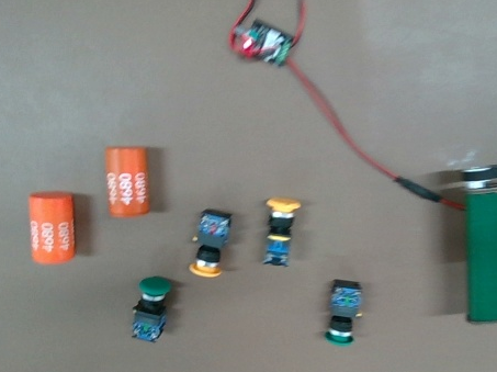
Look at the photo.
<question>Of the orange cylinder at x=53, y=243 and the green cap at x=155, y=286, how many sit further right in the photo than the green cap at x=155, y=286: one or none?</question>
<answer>None</answer>
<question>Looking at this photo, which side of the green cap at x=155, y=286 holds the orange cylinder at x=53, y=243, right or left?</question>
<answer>Left</answer>
